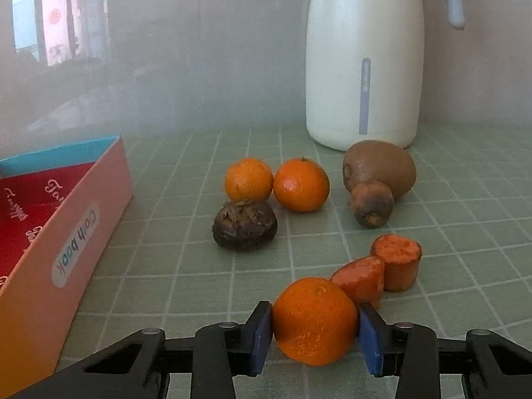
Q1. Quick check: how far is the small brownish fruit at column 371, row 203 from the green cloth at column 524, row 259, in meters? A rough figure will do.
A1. Roughly 0.12 meters.

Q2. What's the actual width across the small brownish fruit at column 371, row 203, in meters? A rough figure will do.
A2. 0.03 meters or so.

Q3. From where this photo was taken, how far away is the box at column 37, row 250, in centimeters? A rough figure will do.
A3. It's about 14 centimeters away.

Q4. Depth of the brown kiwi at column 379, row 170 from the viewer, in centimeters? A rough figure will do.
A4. Close to 25 centimeters.

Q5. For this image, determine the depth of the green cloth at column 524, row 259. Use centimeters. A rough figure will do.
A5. That's 22 centimeters.

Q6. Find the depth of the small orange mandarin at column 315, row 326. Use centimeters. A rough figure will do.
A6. Its depth is about 13 centimeters.

